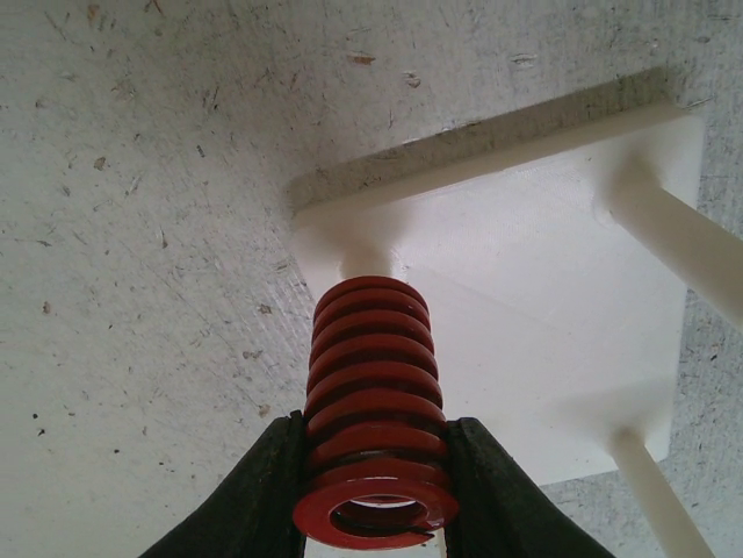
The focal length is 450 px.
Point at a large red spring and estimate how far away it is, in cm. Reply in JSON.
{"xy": [377, 485], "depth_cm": 7.6}
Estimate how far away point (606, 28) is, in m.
0.119
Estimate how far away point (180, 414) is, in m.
0.194
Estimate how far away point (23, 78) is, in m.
0.119
